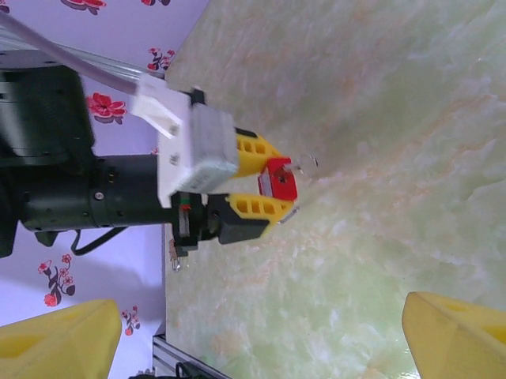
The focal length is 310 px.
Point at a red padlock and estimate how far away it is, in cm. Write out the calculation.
Location: (277, 181)
Edges: (273, 158), (279, 199)
Size in pixels = √((279 − 273)² + (199 − 158)²) = 41 px
Actual size ≈ 3.6 cm
Depth = focal length × actual size ÷ size in pixels = 310 × 3.6 ÷ 41 = 27.2 cm
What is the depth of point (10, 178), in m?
0.207
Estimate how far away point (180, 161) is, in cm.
17.1
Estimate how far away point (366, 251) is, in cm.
28.7
